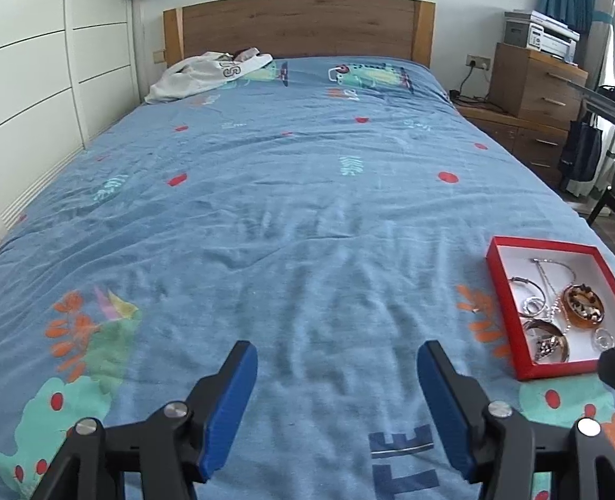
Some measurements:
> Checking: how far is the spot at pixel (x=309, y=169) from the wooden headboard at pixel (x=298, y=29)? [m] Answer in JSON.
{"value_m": 1.4}
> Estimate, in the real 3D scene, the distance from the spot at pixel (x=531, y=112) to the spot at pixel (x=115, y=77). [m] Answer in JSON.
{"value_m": 2.4}
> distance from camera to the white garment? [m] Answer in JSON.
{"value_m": 1.3}
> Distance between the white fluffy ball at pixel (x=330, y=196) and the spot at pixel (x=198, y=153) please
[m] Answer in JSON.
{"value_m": null}
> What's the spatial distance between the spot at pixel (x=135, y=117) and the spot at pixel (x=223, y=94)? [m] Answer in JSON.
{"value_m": 0.4}
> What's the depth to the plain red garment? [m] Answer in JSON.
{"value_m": null}
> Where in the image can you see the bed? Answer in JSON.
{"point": [290, 233]}
